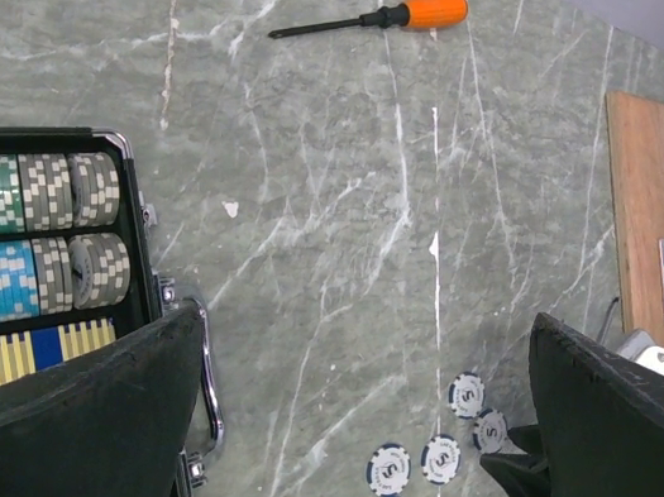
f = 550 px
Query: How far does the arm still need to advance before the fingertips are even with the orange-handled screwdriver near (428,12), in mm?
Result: 370
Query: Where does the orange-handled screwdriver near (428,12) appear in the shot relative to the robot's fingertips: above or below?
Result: above
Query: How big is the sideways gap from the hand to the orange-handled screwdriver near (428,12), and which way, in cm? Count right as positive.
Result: 3.6
